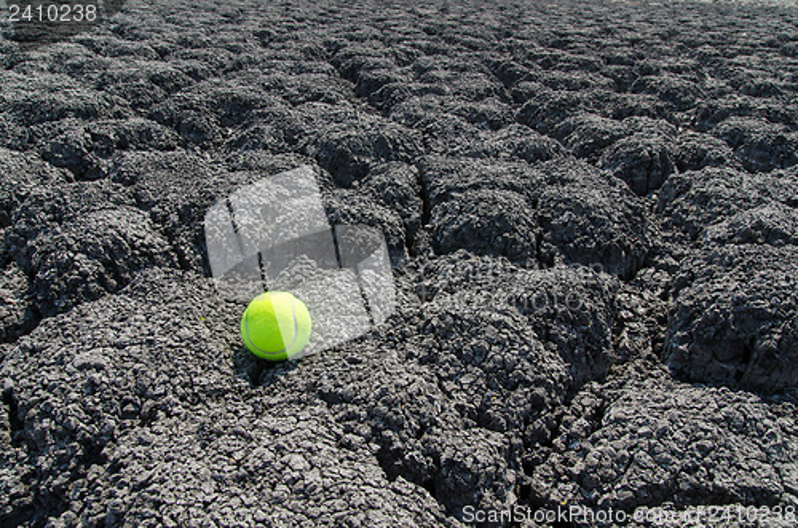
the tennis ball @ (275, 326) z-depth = 24.3 in
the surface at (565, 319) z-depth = 26.6 in
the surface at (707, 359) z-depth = 25.5 in
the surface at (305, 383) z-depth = 23.7 in
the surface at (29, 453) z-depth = 21.7 in
